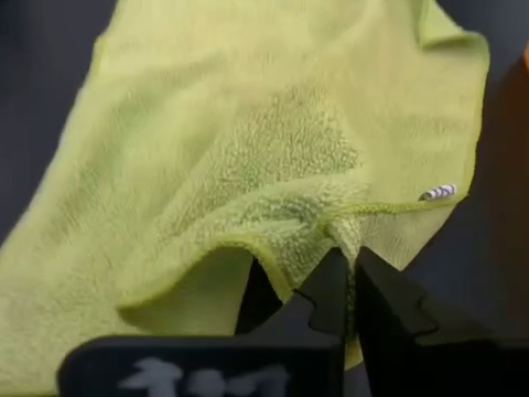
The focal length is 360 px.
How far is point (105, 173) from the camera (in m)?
0.168
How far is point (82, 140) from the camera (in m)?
0.172
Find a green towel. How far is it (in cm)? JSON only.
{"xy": [276, 115], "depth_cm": 17.1}
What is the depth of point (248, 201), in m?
0.139
